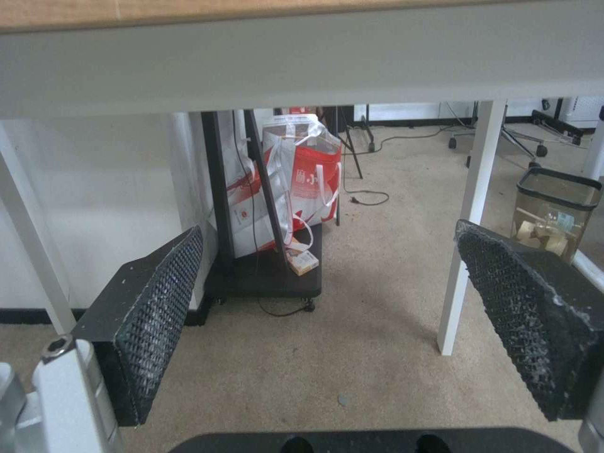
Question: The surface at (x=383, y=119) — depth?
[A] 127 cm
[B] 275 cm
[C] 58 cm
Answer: [B]

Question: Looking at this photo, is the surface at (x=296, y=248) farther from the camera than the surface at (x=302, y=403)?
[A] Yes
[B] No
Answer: [A]

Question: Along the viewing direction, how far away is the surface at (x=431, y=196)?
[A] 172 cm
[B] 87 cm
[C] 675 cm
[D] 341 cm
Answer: [A]

